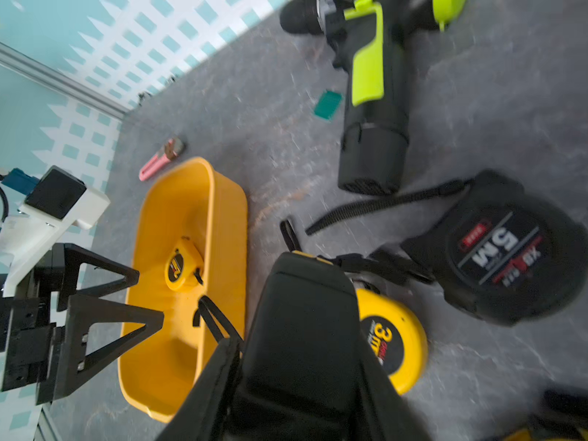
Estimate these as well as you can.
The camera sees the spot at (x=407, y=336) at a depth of 6.4 inches.
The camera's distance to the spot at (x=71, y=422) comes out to 19.4 inches.
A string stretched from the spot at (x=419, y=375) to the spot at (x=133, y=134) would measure 29.3 inches.
